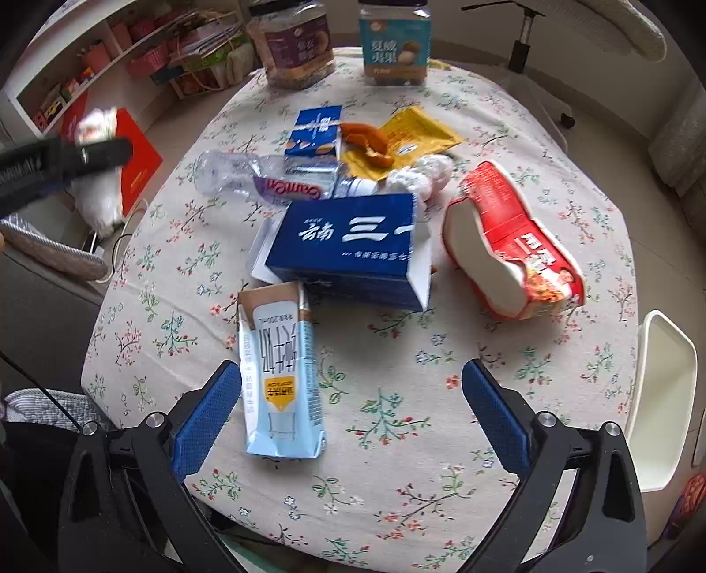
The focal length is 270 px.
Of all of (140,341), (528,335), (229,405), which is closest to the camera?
(229,405)

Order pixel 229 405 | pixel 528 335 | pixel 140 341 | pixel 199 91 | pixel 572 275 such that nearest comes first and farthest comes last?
pixel 229 405
pixel 572 275
pixel 528 335
pixel 140 341
pixel 199 91

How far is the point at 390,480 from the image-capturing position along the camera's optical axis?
16.0 centimetres

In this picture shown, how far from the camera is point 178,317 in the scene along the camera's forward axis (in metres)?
0.217

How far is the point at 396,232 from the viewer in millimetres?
150

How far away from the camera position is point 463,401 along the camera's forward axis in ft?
0.579

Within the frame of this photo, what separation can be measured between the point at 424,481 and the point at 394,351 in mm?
105

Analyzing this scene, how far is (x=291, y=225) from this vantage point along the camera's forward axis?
0.190 meters

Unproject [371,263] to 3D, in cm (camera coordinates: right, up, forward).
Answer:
(1.0, 1.4, 15.1)

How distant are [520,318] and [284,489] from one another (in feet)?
0.693

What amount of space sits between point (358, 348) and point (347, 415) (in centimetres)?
5.1

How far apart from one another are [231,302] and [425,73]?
388mm

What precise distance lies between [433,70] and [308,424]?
499 millimetres

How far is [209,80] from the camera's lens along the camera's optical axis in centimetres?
80.6

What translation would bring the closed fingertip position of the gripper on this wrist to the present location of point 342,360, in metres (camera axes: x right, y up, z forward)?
(-0.009, -0.017, 0.066)

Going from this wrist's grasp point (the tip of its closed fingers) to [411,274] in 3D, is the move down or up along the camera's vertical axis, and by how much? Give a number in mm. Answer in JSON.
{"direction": "up", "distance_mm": 44}

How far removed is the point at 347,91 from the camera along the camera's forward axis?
31.1 centimetres

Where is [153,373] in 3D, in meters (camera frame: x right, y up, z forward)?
(-0.190, -0.081, 0.199)

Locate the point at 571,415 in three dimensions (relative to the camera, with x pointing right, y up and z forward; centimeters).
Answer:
(18.8, -11.0, 15.8)

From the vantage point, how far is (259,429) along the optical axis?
15.6cm

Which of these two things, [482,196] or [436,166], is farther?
[436,166]

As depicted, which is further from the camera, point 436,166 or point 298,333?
point 436,166

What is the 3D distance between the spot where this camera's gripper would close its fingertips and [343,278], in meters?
0.056

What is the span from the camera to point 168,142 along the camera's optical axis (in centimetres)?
76.0

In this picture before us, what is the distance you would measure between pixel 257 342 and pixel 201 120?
104.0 centimetres

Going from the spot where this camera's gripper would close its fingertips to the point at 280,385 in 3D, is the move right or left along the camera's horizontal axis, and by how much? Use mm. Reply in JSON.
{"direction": "left", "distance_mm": 49}
